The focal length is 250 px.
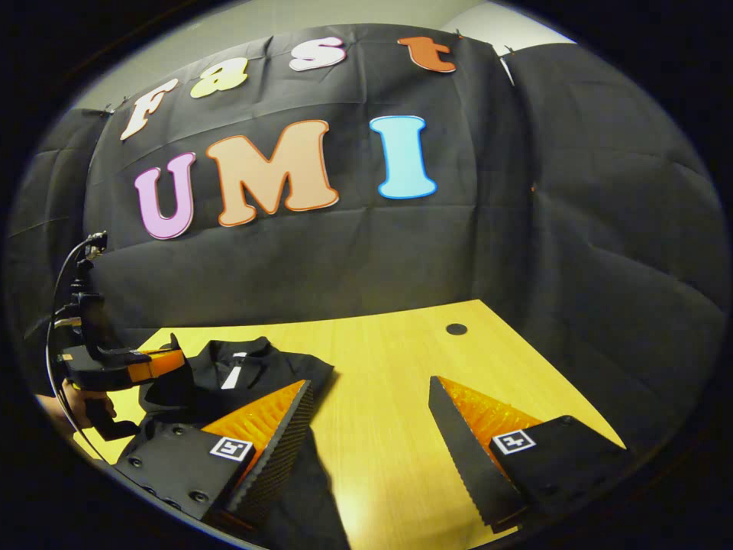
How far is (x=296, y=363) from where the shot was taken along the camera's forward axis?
0.460m

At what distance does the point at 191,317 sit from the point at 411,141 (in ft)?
3.036

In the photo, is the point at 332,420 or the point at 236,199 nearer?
the point at 332,420

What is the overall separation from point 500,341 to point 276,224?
648 millimetres

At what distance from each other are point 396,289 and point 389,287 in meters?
0.024

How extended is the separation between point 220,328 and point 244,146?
2.038ft

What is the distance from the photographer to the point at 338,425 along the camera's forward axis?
0.306 meters

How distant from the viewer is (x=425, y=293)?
2.403ft

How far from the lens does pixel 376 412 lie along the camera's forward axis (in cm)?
32.9

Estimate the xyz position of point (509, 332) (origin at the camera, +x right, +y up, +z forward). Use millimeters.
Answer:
(336, -143, 506)

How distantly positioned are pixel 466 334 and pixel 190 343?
0.755 m

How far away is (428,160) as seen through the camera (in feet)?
2.075

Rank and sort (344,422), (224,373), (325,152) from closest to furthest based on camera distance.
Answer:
(344,422)
(224,373)
(325,152)

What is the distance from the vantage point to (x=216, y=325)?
0.709 meters

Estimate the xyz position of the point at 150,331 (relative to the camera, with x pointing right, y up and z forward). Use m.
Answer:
(-0.834, -0.219, 0.674)

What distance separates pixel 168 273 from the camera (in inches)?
25.37

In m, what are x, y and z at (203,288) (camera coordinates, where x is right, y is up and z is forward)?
(-0.511, -0.034, 0.672)

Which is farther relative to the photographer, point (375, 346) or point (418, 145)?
point (418, 145)

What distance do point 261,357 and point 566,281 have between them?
0.914 metres

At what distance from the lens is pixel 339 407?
0.345 metres

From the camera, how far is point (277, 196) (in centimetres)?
62.0

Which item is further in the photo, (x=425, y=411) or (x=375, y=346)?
(x=375, y=346)

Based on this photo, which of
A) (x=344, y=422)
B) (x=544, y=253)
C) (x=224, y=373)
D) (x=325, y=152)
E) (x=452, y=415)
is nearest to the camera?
(x=452, y=415)
